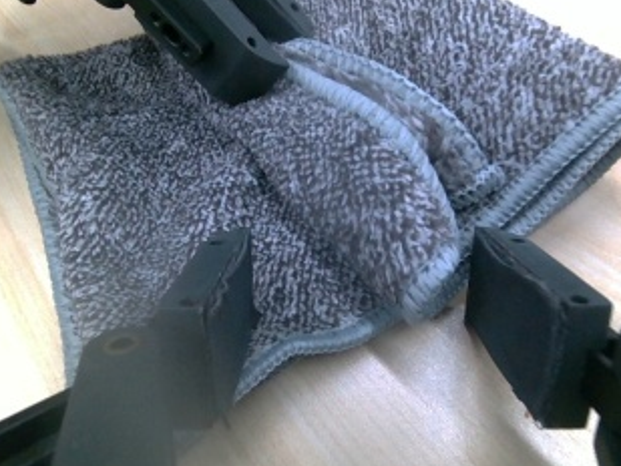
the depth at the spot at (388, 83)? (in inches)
3.7
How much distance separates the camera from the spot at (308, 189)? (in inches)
3.6
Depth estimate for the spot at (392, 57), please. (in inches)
4.0
